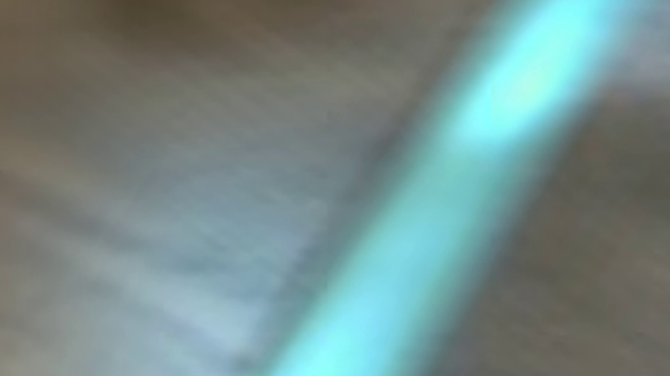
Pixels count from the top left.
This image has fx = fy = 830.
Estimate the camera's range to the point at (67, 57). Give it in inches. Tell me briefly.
Along the camera's viewing axis, the point at (67, 57) is 5.3in out.
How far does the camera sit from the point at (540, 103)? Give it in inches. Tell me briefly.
Looking through the camera, the point at (540, 103) is about 5.0in away.
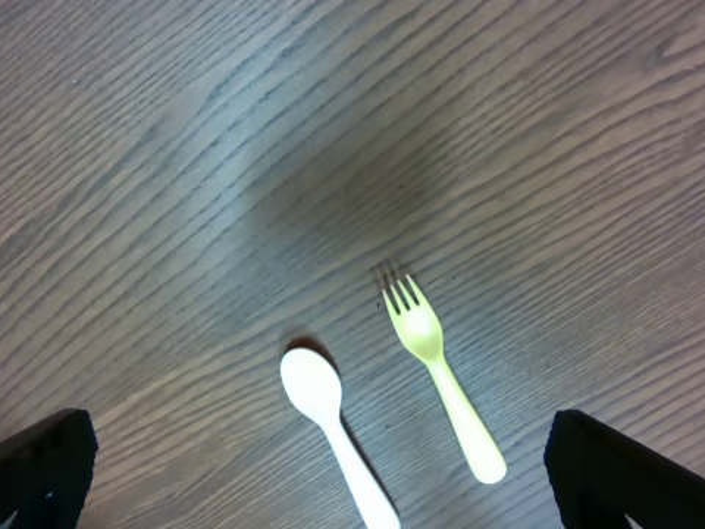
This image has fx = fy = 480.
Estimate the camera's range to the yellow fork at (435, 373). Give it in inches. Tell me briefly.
Along the camera's viewing axis, the yellow fork at (435, 373) is 11.7in out.
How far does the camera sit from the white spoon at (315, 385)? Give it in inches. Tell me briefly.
Looking through the camera, the white spoon at (315, 385) is about 11.5in away.
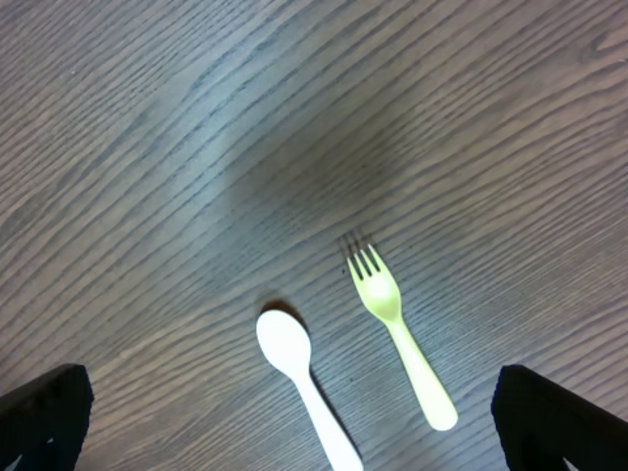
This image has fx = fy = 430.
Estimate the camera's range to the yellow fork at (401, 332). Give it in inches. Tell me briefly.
Along the camera's viewing axis, the yellow fork at (401, 332) is 11.6in out.
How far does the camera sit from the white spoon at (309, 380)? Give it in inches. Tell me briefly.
Looking through the camera, the white spoon at (309, 380) is about 12.0in away.
